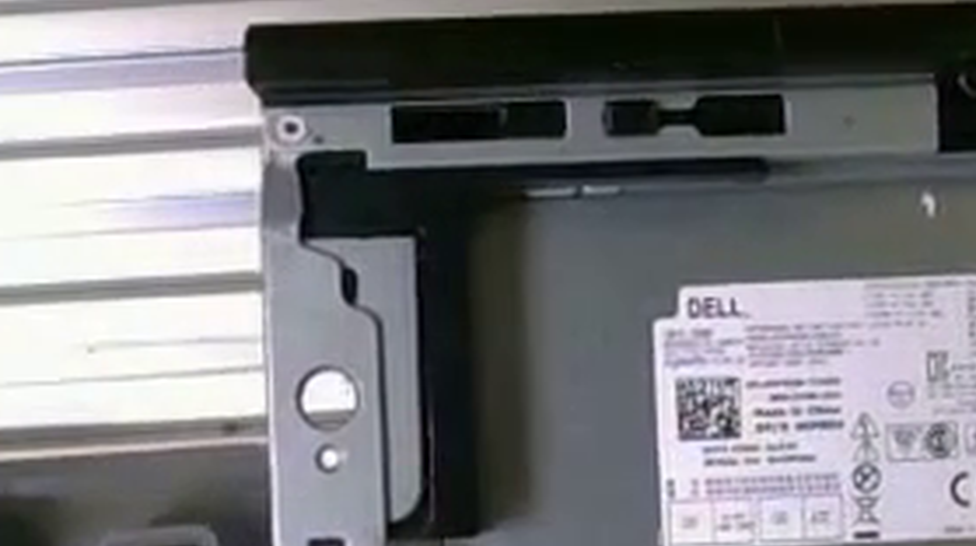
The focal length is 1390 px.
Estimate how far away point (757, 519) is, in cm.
22.3
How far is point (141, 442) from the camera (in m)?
0.38
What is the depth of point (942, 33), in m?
0.21
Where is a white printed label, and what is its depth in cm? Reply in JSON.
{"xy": [837, 411], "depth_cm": 22.3}
